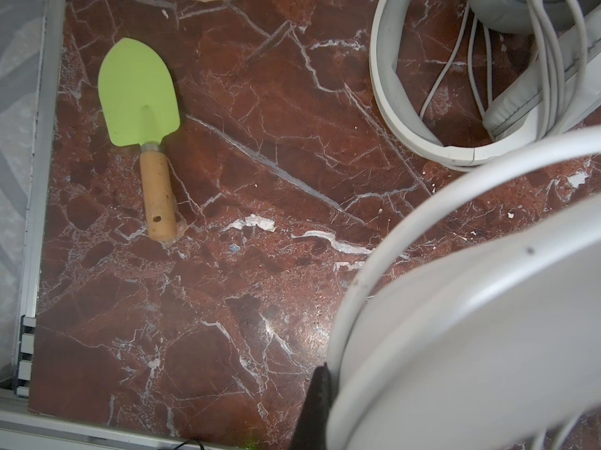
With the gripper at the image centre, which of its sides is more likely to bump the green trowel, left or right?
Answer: left
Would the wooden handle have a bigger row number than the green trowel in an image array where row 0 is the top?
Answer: yes
